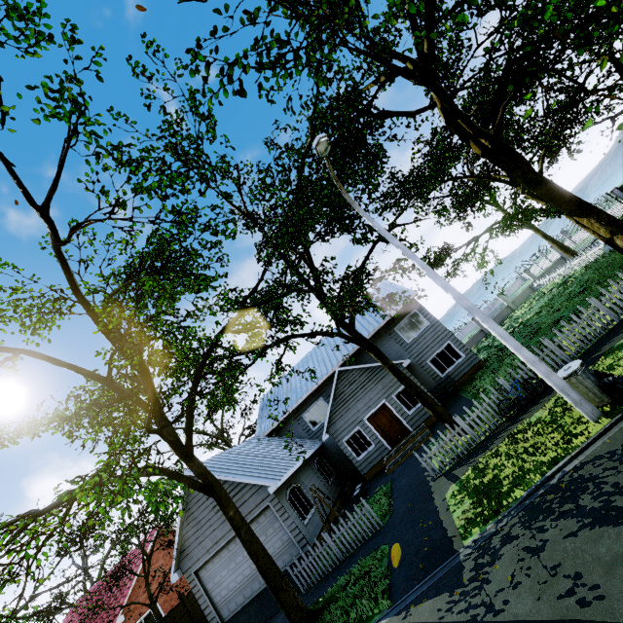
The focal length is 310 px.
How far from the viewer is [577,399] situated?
697 centimetres

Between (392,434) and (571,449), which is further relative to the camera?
(392,434)

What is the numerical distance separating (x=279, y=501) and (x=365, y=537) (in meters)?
4.41

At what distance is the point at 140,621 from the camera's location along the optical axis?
1980 centimetres

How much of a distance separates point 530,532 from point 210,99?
9365mm

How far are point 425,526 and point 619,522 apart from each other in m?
5.25

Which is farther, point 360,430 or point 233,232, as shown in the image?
point 360,430

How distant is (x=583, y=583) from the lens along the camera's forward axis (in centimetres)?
427

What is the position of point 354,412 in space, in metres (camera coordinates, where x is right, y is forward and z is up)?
(2.58, 18.55, -6.00)

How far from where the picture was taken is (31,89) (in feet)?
18.0

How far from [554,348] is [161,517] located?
12342 millimetres

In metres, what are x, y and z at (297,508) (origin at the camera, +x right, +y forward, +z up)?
(-0.67, 14.69, -9.29)

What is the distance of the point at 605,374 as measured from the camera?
7379 mm

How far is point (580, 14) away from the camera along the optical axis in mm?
3781

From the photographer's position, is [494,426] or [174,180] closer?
[174,180]

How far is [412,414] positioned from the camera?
58.0 ft

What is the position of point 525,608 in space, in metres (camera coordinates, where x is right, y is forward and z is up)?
(3.16, 4.61, -4.40)

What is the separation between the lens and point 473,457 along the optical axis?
33.0ft

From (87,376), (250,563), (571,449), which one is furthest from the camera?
(250,563)

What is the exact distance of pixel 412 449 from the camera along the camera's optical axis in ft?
51.3

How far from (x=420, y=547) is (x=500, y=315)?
2772 centimetres

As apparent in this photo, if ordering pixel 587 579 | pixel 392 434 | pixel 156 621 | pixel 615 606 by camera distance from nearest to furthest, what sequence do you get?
pixel 615 606
pixel 587 579
pixel 392 434
pixel 156 621

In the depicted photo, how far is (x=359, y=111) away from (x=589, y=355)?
413 inches
